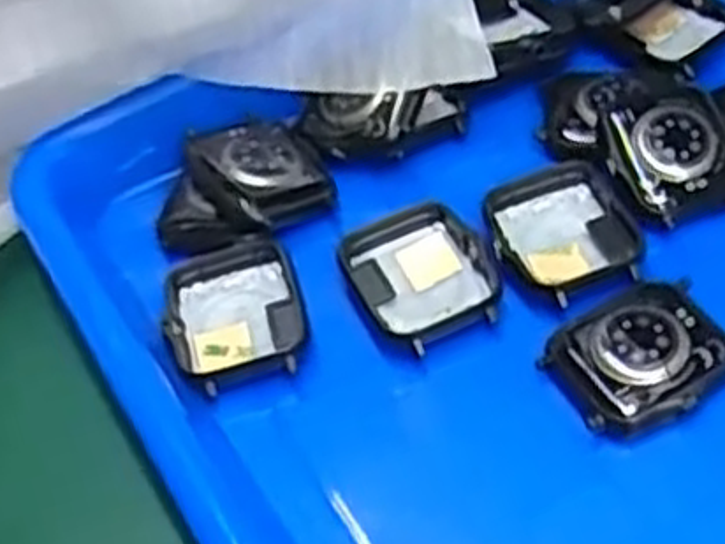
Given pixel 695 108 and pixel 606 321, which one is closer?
pixel 606 321

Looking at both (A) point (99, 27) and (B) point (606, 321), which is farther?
(A) point (99, 27)

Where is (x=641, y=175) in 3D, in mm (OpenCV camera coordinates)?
(81, -28, 341)

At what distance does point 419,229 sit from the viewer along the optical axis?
0.350m

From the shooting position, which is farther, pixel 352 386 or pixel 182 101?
pixel 182 101

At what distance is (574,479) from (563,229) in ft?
0.277

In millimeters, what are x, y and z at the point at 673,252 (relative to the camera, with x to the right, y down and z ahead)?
(89, -6, 339)

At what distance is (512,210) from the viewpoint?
349mm

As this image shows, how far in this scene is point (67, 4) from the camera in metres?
0.341

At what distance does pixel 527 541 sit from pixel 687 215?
4.46 inches

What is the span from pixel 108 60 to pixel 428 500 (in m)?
0.165

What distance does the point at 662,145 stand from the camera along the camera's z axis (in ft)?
1.127

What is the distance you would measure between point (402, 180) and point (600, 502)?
133 mm

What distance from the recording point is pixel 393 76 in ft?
1.189

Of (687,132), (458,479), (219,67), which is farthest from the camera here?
(219,67)

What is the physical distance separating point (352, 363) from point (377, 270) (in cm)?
3.2

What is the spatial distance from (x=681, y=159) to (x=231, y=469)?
15.6 cm

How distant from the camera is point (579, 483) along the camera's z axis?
0.960 feet

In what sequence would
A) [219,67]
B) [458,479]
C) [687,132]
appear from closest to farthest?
[458,479] → [687,132] → [219,67]

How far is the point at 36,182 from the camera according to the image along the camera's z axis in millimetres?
369

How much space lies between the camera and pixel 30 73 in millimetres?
355

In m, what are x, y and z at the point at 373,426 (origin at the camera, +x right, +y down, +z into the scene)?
(0.003, 0.041, 0.316)

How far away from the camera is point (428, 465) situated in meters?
0.305
